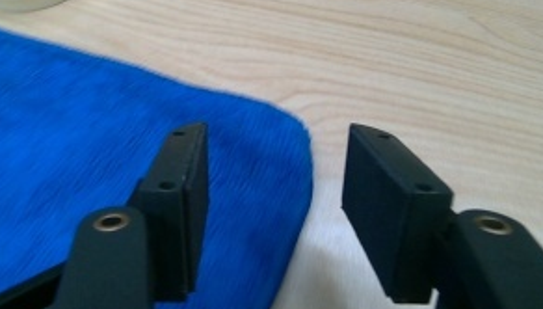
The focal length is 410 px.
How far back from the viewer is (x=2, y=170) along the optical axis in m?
0.140

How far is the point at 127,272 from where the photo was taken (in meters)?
0.057

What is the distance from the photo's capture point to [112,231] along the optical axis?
0.066 meters

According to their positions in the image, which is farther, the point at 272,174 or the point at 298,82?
the point at 298,82

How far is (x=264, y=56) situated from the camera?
176 mm

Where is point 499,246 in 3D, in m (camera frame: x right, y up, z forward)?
(0.035, -0.014, 0.065)

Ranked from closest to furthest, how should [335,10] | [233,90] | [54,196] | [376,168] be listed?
[376,168], [54,196], [233,90], [335,10]

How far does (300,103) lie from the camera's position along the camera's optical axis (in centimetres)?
16.3

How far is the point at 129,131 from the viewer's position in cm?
14.9

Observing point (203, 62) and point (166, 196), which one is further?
point (203, 62)

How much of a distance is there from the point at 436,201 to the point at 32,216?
0.125 m

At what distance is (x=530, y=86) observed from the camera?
16.8cm

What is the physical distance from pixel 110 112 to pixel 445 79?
0.136 meters

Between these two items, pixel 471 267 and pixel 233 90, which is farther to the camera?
pixel 233 90

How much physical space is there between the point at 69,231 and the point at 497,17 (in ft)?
0.656

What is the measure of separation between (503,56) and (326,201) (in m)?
0.104

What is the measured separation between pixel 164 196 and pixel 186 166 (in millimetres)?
10

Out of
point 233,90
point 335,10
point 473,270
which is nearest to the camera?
point 473,270

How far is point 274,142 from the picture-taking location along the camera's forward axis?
14.4 cm

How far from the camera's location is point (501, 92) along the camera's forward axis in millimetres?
166

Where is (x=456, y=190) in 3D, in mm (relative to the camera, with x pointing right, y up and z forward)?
(63, -12, 144)

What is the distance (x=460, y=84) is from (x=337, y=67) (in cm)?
5.0

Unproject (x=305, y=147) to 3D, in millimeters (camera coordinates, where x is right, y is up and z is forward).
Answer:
(12, 2, 144)
